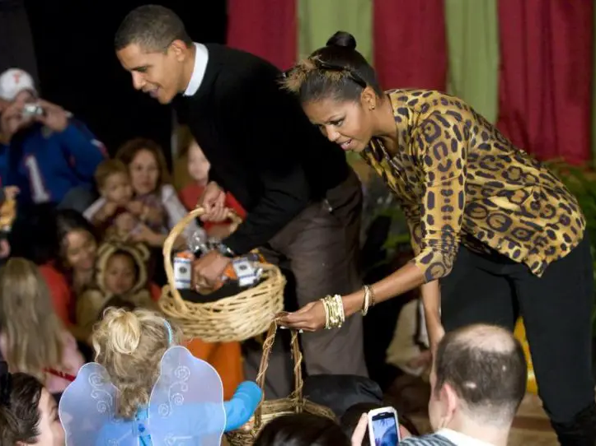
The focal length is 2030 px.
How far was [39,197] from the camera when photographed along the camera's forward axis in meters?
9.98

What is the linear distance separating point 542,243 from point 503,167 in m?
0.26

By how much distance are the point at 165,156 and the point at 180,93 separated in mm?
3473

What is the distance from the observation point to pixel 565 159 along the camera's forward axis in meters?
9.19

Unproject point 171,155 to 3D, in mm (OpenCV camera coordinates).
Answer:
(-646, -348, 10390)

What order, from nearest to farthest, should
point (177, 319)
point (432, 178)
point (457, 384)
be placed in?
point (457, 384)
point (432, 178)
point (177, 319)

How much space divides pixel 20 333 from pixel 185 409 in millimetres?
2885

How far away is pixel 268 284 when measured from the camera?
6.57 meters

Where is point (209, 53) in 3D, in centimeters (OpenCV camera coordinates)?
(-30, -57, 684)

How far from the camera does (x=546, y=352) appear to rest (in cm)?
563

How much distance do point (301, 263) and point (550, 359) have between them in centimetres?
200

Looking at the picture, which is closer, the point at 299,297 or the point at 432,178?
the point at 432,178

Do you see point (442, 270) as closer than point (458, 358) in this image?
No

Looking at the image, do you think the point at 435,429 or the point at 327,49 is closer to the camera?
the point at 435,429

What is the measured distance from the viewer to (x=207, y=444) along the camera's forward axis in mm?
4910

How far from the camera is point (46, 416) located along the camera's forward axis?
510 centimetres

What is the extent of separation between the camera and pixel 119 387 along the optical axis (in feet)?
16.4

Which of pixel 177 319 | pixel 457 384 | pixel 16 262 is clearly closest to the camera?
pixel 457 384

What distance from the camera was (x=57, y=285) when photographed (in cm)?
903

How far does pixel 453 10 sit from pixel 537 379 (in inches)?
157

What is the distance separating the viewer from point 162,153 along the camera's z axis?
10.2 meters

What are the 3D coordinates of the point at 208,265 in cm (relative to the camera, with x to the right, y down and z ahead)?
(-30, 14, 675)

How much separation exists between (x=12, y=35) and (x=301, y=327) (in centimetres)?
539
